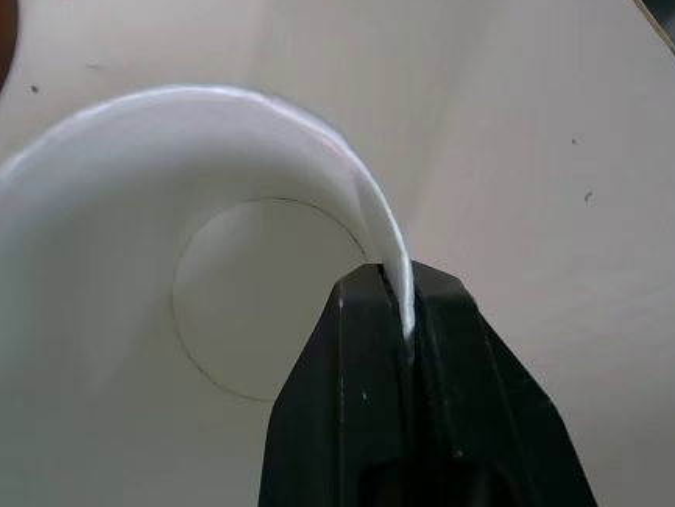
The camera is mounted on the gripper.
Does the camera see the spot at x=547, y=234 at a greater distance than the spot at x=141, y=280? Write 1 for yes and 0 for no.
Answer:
1
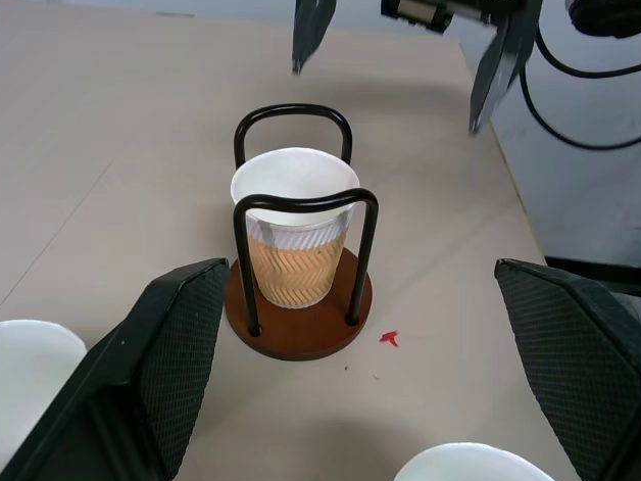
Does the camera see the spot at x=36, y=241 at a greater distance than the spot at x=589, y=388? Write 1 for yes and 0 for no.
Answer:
1
